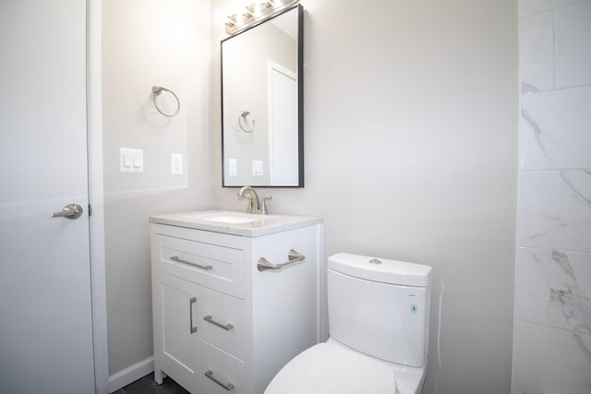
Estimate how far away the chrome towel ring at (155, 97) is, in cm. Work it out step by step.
Edge pixels: (165, 87), (165, 117)
True size: about 17.4 cm
Apparent size = 117 - 87 = 30 px
Focal length: about 260 px
Distance from the camera = focal length * true size / apparent size = 260 * 17.4 / 30 = 150.8 cm
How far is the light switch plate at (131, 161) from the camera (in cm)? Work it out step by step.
Edge pixels: (119, 159), (143, 159)
True size: about 13.8 cm
Apparent size = 143 - 119 = 24 px
Distance from the camera = focal length * true size / apparent size = 260 * 13.8 / 24 = 149.5 cm
